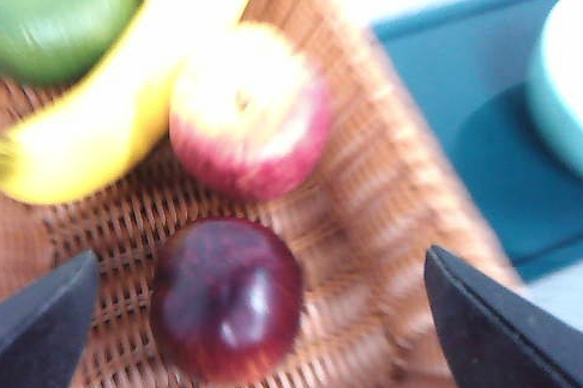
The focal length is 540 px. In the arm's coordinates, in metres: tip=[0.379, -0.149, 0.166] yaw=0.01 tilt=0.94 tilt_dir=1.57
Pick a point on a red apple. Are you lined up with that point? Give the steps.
Red apple: pixel (250, 99)
Going straight down, the gripper lands at: (263, 345)
Offset right in the picture ≈ -0.005 m
Offset up in the picture ≈ 0.089 m
Picture right, in the arm's axes = (cos(yaw), sin(yaw)) = (cos(0.01), sin(0.01)) = (1.000, 0.010)
Picture up, in the arm's axes = (-sin(yaw), cos(yaw)) = (-0.010, 1.000)
Move = offset right × picture right + offset up × picture up = -0.005 × (1.000, 0.010) + 0.089 × (-0.010, 1.000) = (-0.006, 0.089) m
New position = tip + move = (0.379, -0.149) + (-0.006, 0.089) = (0.373, -0.060) m
Distance to move = √((-0.006)² + 0.089²) = 0.089 m
Lined up (within 0.02 m)? 0.089 ≥ 0.02, so no
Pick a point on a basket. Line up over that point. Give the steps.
Basket: pixel (383, 198)
Going straight down, the gripper lands at: (263, 345)
Offset right in the picture ≈ 0.052 m
Offset up in the picture ≈ 0.063 m
Picture right, in the arm's axes = (cos(yaw), sin(yaw)) = (cos(0.01), sin(0.01)) = (1.000, 0.010)
Picture up, in the arm's axes = (-sin(yaw), cos(yaw)) = (-0.010, 1.000)
Move = offset right × picture right + offset up × picture up = 0.052 × (1.000, 0.010) + 0.063 × (-0.010, 1.000) = (0.051, 0.064) m
New position = tip + move = (0.379, -0.149) + (0.051, 0.064) = (0.430, -0.085) m
Distance to move = √(0.051² + 0.064²) = 0.082 m
Lined up to begin with (within 0.02 m)? 0.082 ≥ 0.02, so no
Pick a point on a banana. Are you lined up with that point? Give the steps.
Banana: pixel (84, 139)
Going straight down, the gripper lands at: (263, 345)
Offset right in the picture ≈ -0.073 m
Offset up in the picture ≈ 0.078 m
Picture right, in the arm's axes = (cos(yaw), sin(yaw)) = (cos(0.01), sin(0.01)) = (1.000, 0.010)
Picture up, in the arm's axes = (-sin(yaw), cos(yaw)) = (-0.010, 1.000)
Move = offset right × picture right + offset up × picture up = -0.073 × (1.000, 0.010) + 0.078 × (-0.010, 1.000) = (-0.074, 0.077) m
New position = tip + move = (0.379, -0.149) + (-0.074, 0.077) = (0.305, -0.072) m
Distance to move = √((-0.074)² + 0.077²) = 0.107 m
Lined up (within 0.02 m)? 0.107 ≥ 0.02, so no
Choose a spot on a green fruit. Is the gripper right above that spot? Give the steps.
Green fruit: pixel (44, 25)
Going straight down, the gripper lands at: (263, 345)
Offset right in the picture ≈ -0.100 m
Offset up in the picture ≈ 0.137 m
Picture right, in the arm's axes = (cos(yaw), sin(yaw)) = (cos(0.01), sin(0.01)) = (1.000, 0.010)
Picture up, in the arm's axes = (-sin(yaw), cos(yaw)) = (-0.010, 1.000)
Move = offset right × picture right + offset up × picture up = -0.100 × (1.000, 0.010) + 0.137 × (-0.010, 1.000) = (-0.101, 0.136) m
New position = tip + move = (0.379, -0.149) + (-0.101, 0.136) = (0.278, -0.013) m
Distance to move = √((-0.101)² + 0.136²) = 0.169 m
Lined up (within 0.02 m)? 0.169 ≥ 0.02, so no
